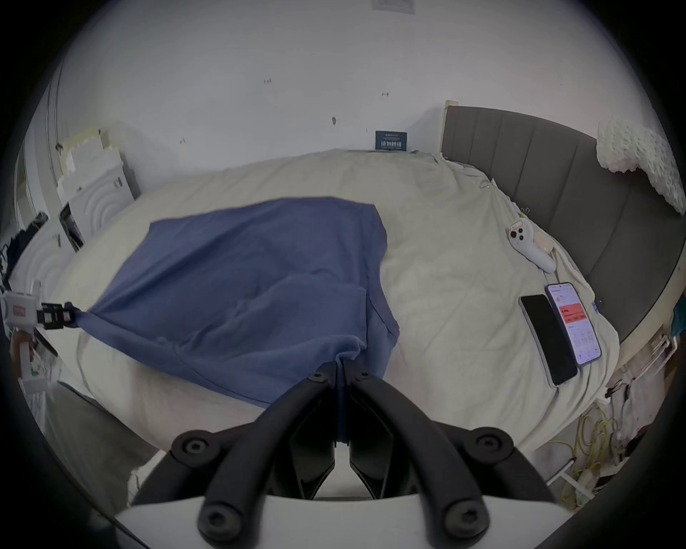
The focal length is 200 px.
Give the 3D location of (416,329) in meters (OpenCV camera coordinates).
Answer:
(0.087, 0.065, 0.228)

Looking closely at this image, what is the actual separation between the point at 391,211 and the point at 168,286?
18.15 inches

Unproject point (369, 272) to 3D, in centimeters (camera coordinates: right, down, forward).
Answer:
(3.7, -0.4, 28.3)

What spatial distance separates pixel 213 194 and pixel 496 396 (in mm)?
861

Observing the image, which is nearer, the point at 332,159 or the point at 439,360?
the point at 439,360

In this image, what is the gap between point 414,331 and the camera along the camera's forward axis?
8.87 inches

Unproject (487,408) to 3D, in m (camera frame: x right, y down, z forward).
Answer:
(0.155, 0.143, 0.151)

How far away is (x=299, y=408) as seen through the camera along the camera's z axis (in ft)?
0.21

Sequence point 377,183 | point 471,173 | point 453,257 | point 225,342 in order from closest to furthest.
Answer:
point 225,342, point 453,257, point 377,183, point 471,173

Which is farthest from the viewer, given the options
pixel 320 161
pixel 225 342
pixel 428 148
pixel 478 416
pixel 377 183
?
pixel 428 148

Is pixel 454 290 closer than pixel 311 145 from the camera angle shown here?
Yes

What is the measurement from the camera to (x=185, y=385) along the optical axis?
0.582ft

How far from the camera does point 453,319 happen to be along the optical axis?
23.2cm

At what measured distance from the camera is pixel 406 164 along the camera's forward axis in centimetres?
67.9

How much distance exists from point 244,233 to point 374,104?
0.99m

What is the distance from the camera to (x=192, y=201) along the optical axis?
56.4 centimetres

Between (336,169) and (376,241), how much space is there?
1.447 ft

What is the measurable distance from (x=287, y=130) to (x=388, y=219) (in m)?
0.94

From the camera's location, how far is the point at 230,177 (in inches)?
28.63

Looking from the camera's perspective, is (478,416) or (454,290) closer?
(478,416)

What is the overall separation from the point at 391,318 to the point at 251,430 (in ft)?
0.67

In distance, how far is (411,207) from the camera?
1.379 ft

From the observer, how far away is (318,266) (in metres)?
0.29
